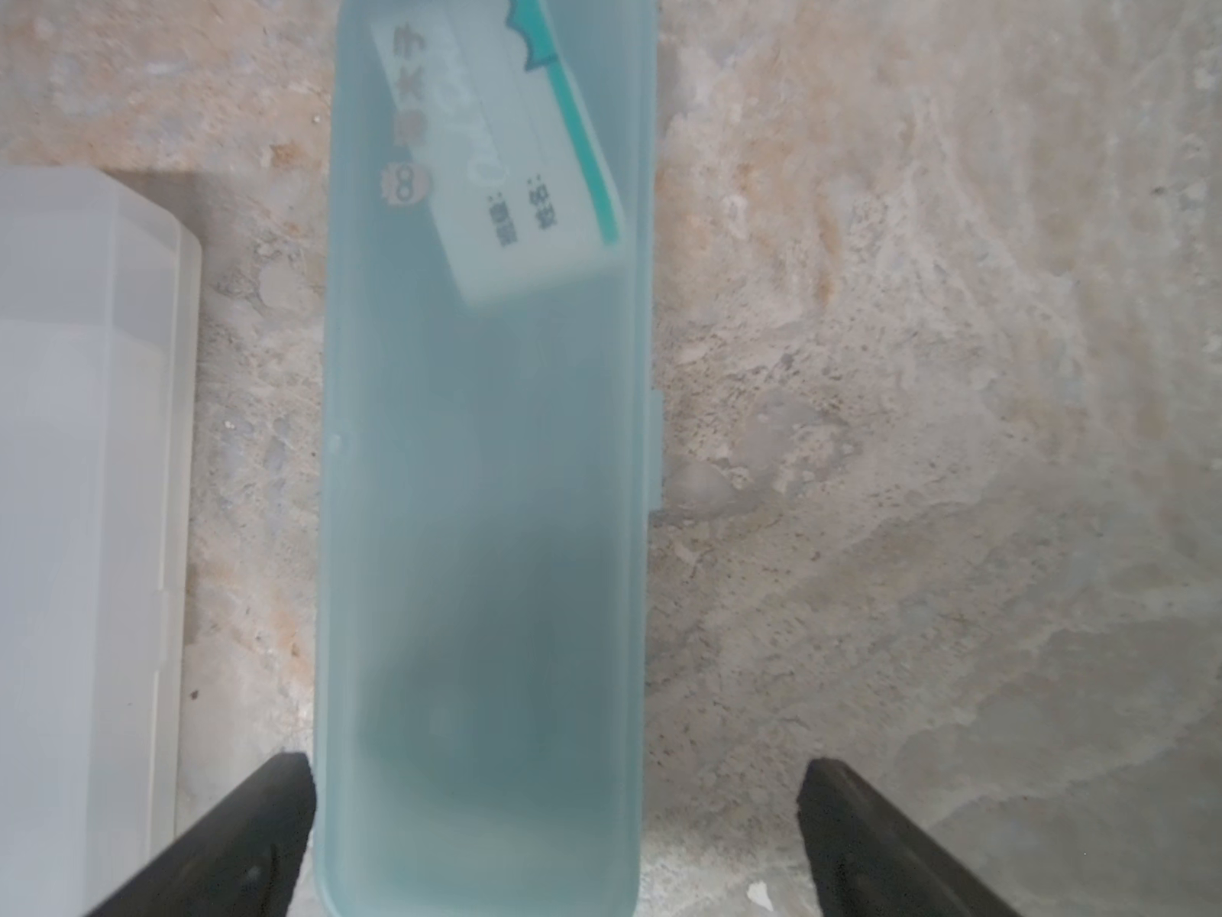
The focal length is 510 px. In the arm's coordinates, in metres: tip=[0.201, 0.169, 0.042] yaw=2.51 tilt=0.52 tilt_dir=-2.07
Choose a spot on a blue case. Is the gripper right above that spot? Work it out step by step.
Blue case: at (542, 374)
Going straight down, the gripper lands at: (570, 699)
Gap right in the picture ≈ -0.006 m
Gap up in the picture ≈ 0.074 m
Picture right, in the arm's axes = (cos(yaw), sin(yaw)) = (cos(2.51), sin(2.51)) = (-0.807, 0.590)
Picture up, in the arm's axes = (-sin(yaw), cos(yaw)) = (-0.590, -0.807)
Move = gap right × picture right + gap up × picture up = -0.006 × (-0.807, 0.590) + 0.074 × (-0.590, -0.807) = (-0.039, -0.063) m
Goal = tip + move = (0.201, 0.169) + (-0.039, -0.063) = (0.162, 0.106) m
Length of the move = √((-0.039)² + (-0.063)²) = 0.074 m
Lined up (within 0.02 m)? 0.074 ≥ 0.02, so no
